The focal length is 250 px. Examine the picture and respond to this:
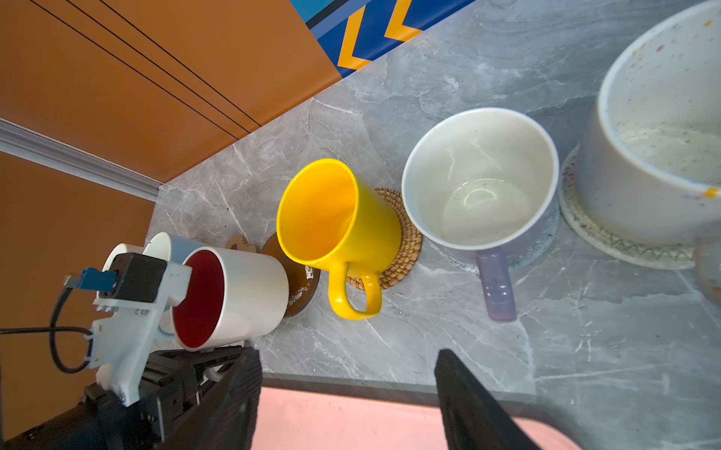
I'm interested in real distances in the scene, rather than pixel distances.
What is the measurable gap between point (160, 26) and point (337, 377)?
485mm

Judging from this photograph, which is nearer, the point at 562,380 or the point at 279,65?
the point at 562,380

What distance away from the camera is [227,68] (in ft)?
1.346

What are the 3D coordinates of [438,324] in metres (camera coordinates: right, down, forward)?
(0.077, 0.088, 0.223)

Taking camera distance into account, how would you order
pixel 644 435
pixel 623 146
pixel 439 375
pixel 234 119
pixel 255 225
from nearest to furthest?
1. pixel 439 375
2. pixel 623 146
3. pixel 644 435
4. pixel 255 225
5. pixel 234 119

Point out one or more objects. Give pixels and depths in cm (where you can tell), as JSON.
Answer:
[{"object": "cream crocheted round", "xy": [585, 230], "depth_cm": 18.4}, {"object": "blue-grey crocheted round", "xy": [543, 243]}, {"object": "lavender mug", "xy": [483, 183], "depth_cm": 22.8}, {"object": "paw-print coaster", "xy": [237, 243], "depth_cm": 40.3}, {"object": "red-lined white mug", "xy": [241, 296], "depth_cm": 22.2}, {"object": "woven rattan coaster", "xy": [408, 241], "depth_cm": 25.4}]

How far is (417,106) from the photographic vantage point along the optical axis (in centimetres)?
30.6

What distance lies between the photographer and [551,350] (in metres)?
0.180

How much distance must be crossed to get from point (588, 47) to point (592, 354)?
0.241m

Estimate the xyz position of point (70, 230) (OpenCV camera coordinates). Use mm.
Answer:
(-621, 25, 556)

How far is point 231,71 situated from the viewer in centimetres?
41.6

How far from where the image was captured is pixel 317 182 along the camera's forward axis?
0.751 ft

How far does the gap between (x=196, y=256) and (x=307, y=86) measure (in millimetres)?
329

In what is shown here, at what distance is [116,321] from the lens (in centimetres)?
18.4

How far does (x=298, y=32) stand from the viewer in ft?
1.196

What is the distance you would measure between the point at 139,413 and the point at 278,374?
148 millimetres

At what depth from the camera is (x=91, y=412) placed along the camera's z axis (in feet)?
0.524

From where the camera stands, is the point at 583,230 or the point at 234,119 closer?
the point at 583,230
